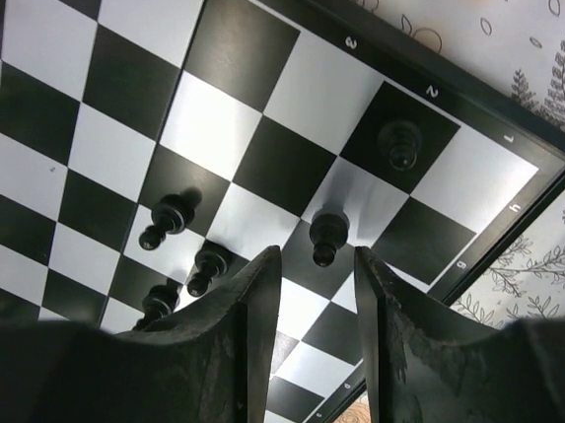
Operator: In camera-relative terms, what left/right, up/down and forward/back movement carries the black pawn at pixel (329, 228) to the position of the small black-and-white checked board at pixel (150, 85)?
Robot: 66 millimeters left, 53 millimeters up, 9 millimeters back
Operator: Straight-line distance from the fingertips of the gripper to the black chessman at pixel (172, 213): greater than 98 millimeters?
Robot: No
Operator: From the camera's view, to reach the black pawn, which way must the corner square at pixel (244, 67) travel horizontally?
Robot: Right
Operator: which way does the corner square move in the image to get to the black chessman, up or down?
Robot: Down
Operator: do the fingertips overshoot the corner square when the gripper goes 20 millimeters forward?
Robot: No
